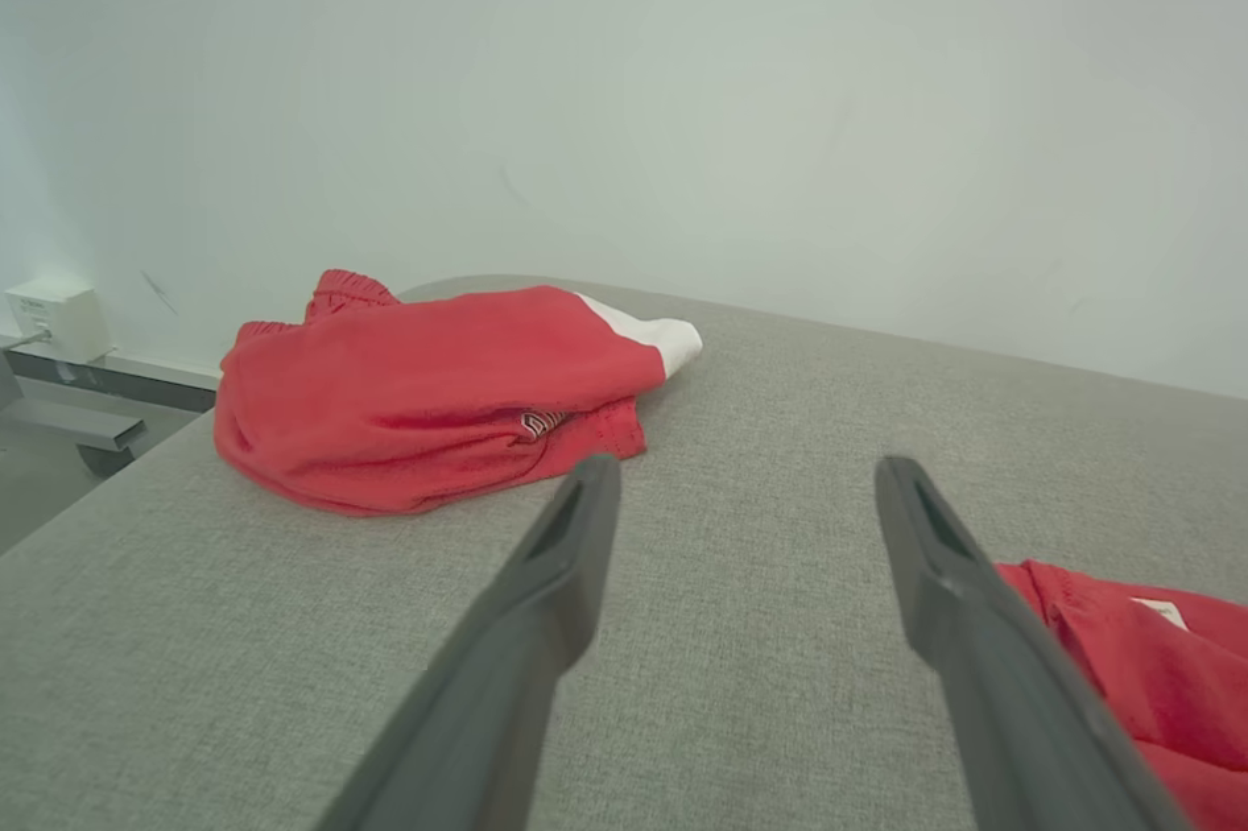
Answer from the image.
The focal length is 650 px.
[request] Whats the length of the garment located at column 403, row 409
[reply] approx. 189 millimetres
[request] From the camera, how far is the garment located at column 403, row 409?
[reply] approx. 259 millimetres
